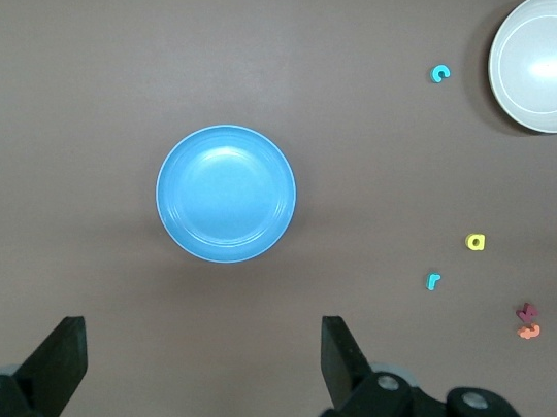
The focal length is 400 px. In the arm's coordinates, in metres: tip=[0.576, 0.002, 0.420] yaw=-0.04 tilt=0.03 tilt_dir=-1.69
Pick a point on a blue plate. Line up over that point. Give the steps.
Blue plate: pixel (225, 187)
Where the gripper would land: (224, 181)
Offset right in the image ≈ 0.002 m
Offset up in the image ≈ -0.009 m
Image right, in the arm's axes = (cos(yaw), sin(yaw)) = (cos(-0.04), sin(-0.04)) = (0.999, -0.040)
Image up, in the arm's axes = (-sin(yaw), cos(yaw)) = (0.040, 0.999)
Move = offset right × image right + offset up × image up = 0.002 × (0.999, -0.040) + (-0.009) × (0.040, 0.999) = (0.002, -0.009) m
New position = tip + move = (0.576, 0.002) + (0.002, -0.009) = (0.578, -0.007) m
Distance to move = √(0.002² + (-0.009)²) = 0.009 m
Lined up before the move (within 0.02 m)? 0.009 < 0.02, so yes
